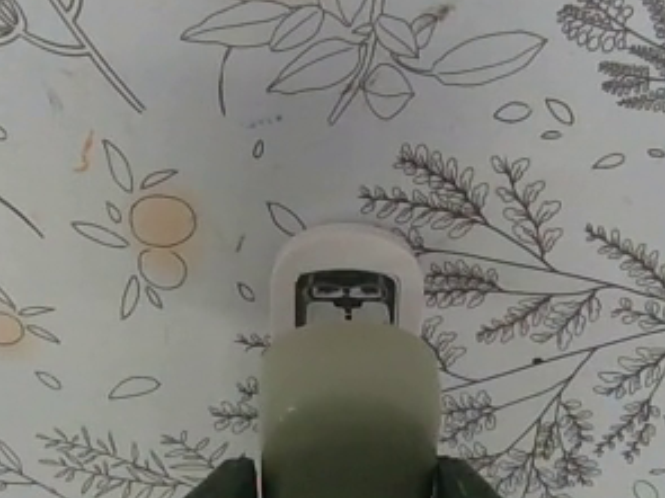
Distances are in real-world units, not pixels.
How far would I have to move to get from pixel column 59, row 418 to pixel column 172, row 102 in a straight line? Reply in plain English. -> About 2.9 inches, straight-line.
what depth is pixel column 422, row 472 at
Reply in plain English. -> About 5.3 inches.
Say the depth of pixel column 73, row 368. Reply in plain English. -> I'd estimate 7.4 inches.
Please determine how far apart pixel column 465, row 230 and pixel column 422, row 472 are. Reply in plain English. -> About 2.3 inches apart.
I'm trying to figure out if pixel column 59, row 418 or pixel column 172, row 102 is closer to the camera. Which? Reply in plain English. -> The nearer one is pixel column 172, row 102.
What's the depth of pixel column 393, row 140 in this frame? Reply in plain English. -> 6.7 inches.
Along the viewing direction, how far away is pixel column 465, row 230? Reply in plain English. -> It's about 6.9 inches away.
